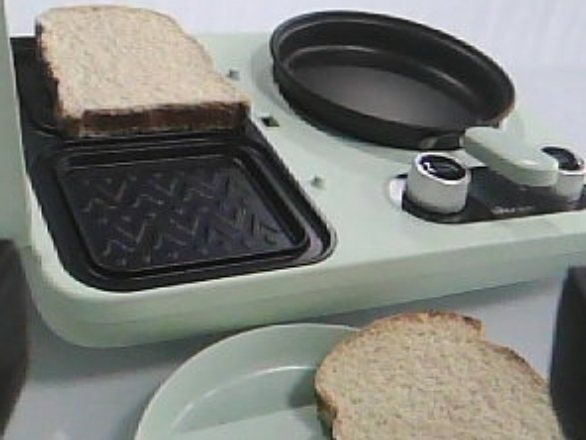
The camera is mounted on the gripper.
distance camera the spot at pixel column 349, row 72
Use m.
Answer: Approximately 0.665 metres
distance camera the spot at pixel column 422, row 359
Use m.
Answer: Approximately 0.474 metres
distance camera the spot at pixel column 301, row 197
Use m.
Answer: Approximately 0.514 metres
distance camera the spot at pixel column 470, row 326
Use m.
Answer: Approximately 0.490 metres
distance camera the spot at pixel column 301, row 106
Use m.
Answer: Approximately 0.585 metres
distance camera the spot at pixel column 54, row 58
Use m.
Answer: Approximately 0.559 metres
